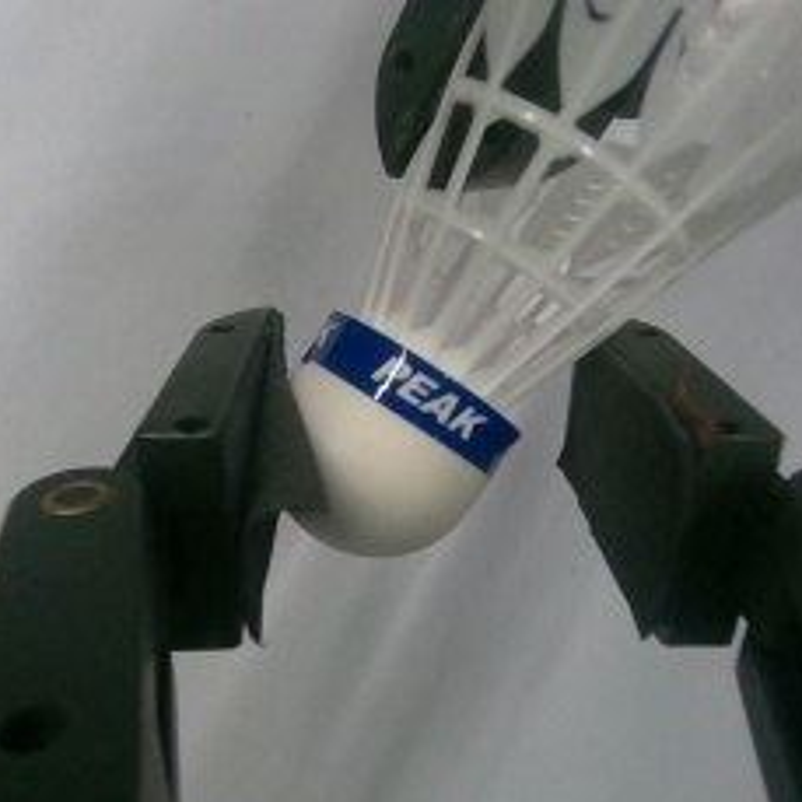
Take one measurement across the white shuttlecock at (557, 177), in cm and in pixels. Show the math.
Real span ≈ 3.1 cm
Opposite edges: (456, 69), (661, 290)
Span in the image = √((661 - 456)² + (290 - 69)²) = 301 px
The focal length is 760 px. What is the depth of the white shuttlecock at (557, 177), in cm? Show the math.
Distance from the camera = focal length · real span / span in the image = 760 · 3.1 / 301 = 7.8 cm
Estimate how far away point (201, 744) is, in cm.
14.3
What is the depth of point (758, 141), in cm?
7.3
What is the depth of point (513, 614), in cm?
15.0
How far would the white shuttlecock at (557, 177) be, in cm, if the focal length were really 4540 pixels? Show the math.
Distance from the camera = focal length · real span / span in the image = 4540 · 3.1 / 301 = 46.8 cm
